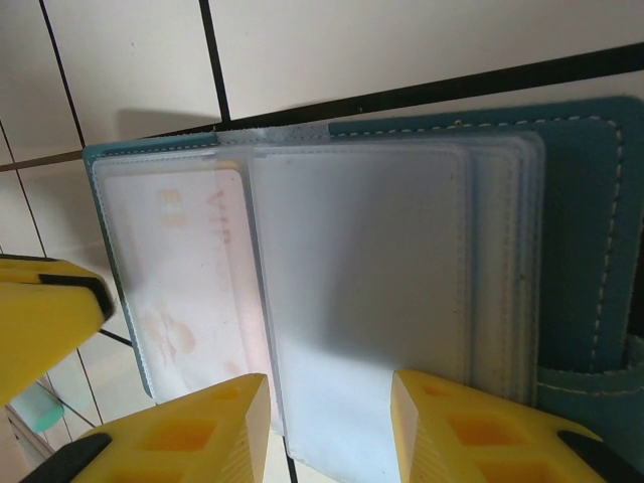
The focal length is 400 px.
**What lateral offset separates the whitish credit card at (x=186, y=273) from the gripper's fingertips? [centimetres] Return JSON. Positive means right.**
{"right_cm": -5}

**In the wrist-mounted camera's frame, is an up or a down shift needed to point at the empty-looking sleeve at (x=329, y=414)? Return JSON.**
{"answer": "down"}

